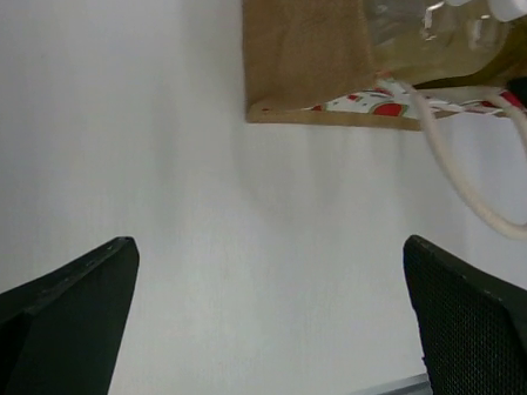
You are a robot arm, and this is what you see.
Report the distance the bag at (310, 18) lies ahead of the fingertips along the gripper's heading. No need to be exact.
Answer:
about 22 cm
So if I just push forward from here, do I pass within 4 cm of the bag at (310, 18)? Yes or no?
Answer:
no
